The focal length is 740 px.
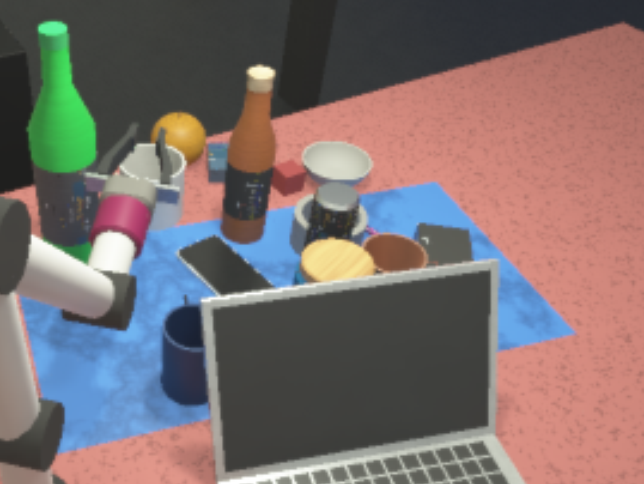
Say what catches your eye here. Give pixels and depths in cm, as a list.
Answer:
- bowl (336, 164): 116.4 cm
- bottle (250, 164): 91.8 cm
- phone (221, 267): 94.3 cm

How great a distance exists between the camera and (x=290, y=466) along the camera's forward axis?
0.72 meters

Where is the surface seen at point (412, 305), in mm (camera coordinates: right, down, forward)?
(85, 63, 749)

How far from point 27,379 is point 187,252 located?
472 millimetres

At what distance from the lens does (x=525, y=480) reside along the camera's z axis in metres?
0.79

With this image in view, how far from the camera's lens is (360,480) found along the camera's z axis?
2.401 feet

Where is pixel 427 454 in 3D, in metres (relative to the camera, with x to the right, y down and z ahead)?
(0.105, 0.216, 0.771)

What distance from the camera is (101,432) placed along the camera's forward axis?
728 mm

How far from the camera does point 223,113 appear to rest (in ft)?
9.26

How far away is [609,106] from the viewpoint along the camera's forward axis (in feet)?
4.68

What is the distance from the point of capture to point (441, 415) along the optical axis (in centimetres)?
78.1

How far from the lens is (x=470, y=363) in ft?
2.57
